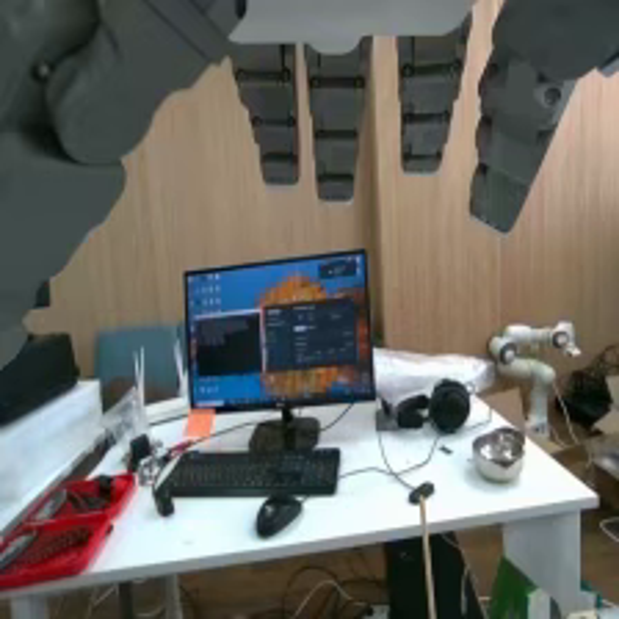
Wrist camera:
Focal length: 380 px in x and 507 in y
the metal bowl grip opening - 10.8 centimeters
